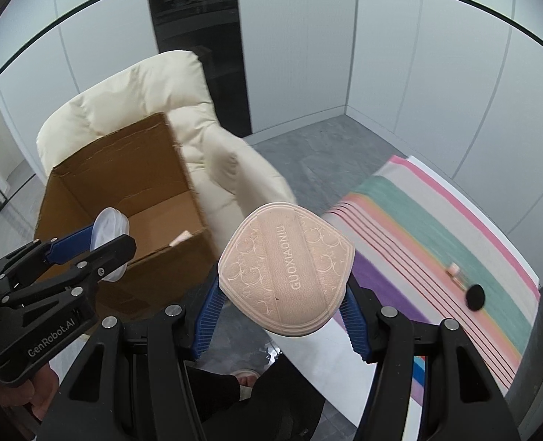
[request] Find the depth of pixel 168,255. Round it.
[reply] Pixel 168,255 is at a depth of 20 centimetres.
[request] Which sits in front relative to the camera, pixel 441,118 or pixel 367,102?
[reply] Between pixel 441,118 and pixel 367,102, the one closer to the camera is pixel 441,118.
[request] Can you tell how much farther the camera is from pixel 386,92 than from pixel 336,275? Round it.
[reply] The depth of pixel 386,92 minus the depth of pixel 336,275 comes out to 97 centimetres.
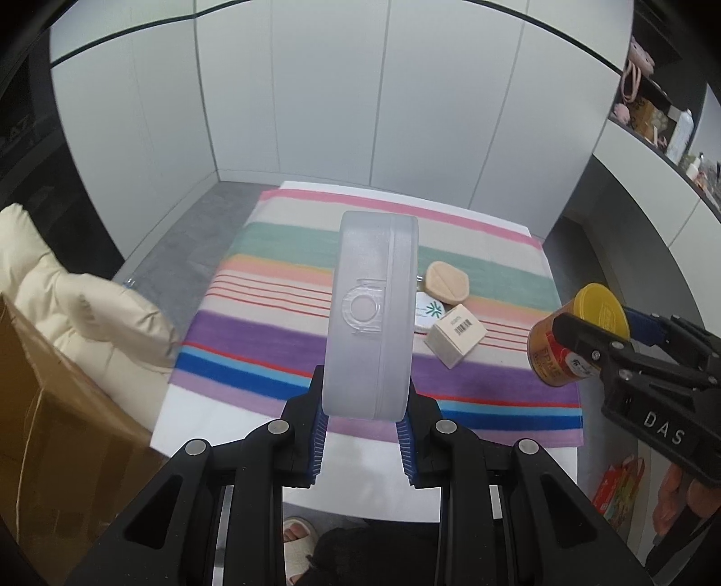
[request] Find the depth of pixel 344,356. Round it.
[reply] Pixel 344,356 is at a depth of 9 centimetres.
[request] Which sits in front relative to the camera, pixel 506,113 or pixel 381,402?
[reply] Between pixel 506,113 and pixel 381,402, the one closer to the camera is pixel 381,402.
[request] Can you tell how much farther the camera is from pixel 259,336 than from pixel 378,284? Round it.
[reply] The depth of pixel 259,336 minus the depth of pixel 378,284 comes out to 24 centimetres.
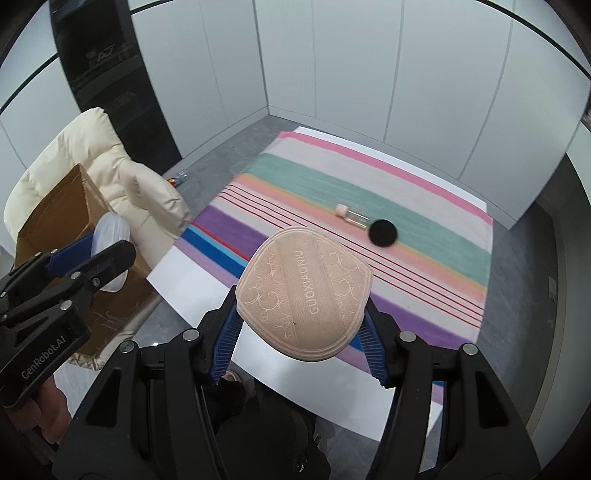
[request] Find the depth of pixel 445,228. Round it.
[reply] Pixel 445,228 is at a depth of 39 centimetres.
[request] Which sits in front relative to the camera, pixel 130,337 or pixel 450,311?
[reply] Between pixel 130,337 and pixel 450,311, the one closer to the camera is pixel 450,311.
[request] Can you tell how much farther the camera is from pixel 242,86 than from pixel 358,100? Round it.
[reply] The depth of pixel 242,86 minus the depth of pixel 358,100 comes out to 18 centimetres.
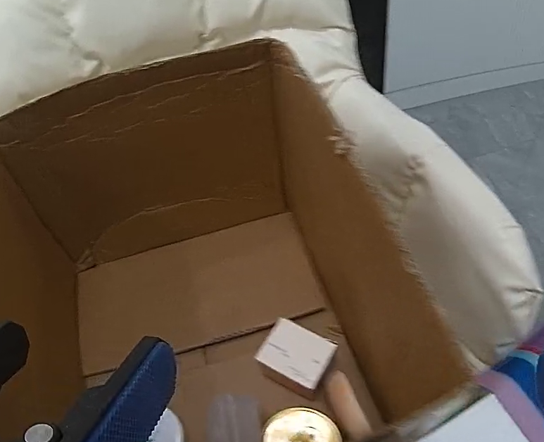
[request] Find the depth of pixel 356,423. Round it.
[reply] Pixel 356,423 is at a depth of 33 centimetres.
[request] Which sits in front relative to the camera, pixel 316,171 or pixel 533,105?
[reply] Between pixel 316,171 and pixel 533,105, the one closer to the camera is pixel 316,171.
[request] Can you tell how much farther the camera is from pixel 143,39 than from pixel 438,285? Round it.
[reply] The depth of pixel 143,39 minus the depth of pixel 438,285 comes out to 10 centimetres.
